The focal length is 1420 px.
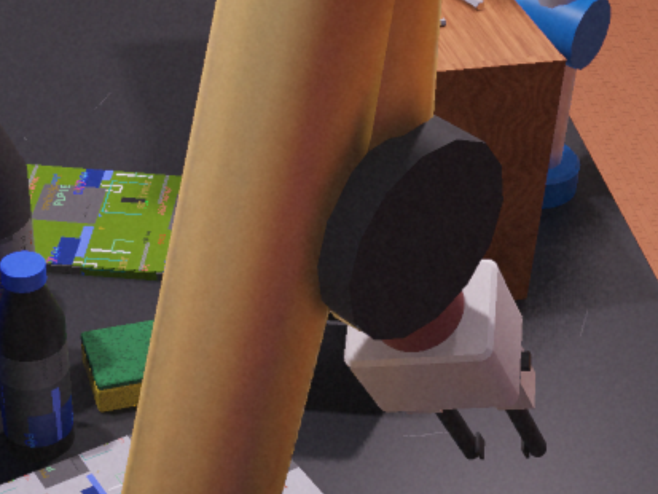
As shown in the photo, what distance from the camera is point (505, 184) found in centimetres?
115.3

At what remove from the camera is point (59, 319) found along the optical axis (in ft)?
3.261

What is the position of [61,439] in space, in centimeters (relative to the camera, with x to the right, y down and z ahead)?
(-19.5, 14.0, 104.3)

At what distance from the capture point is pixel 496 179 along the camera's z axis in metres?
0.615

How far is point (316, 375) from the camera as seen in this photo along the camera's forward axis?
1085 millimetres

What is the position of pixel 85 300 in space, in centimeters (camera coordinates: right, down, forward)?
(-20.4, 4.5, 120.2)

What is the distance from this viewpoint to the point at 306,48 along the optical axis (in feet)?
1.753

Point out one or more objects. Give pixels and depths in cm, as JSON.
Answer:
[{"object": "bottle", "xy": [32, 362], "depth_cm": 99.0}]

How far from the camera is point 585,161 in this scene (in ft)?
4.673

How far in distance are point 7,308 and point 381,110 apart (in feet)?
1.586

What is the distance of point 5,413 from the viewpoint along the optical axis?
1028mm

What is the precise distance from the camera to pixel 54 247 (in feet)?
4.084
